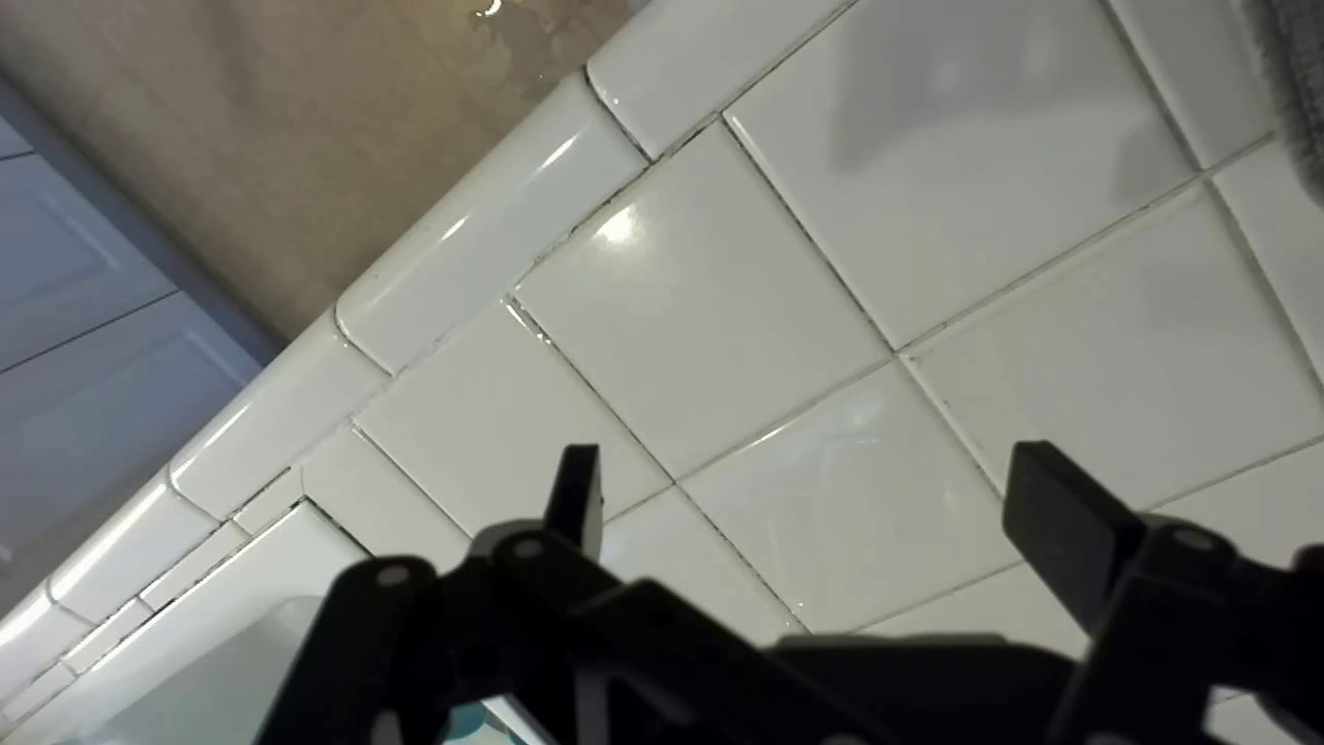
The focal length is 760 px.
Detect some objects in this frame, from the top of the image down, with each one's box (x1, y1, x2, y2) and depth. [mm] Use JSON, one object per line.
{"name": "white cabinet", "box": [0, 119, 32, 158], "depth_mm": 1263}
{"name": "white cabinet", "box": [0, 155, 174, 370], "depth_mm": 1228}
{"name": "white cabinet", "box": [0, 293, 258, 566], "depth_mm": 1147}

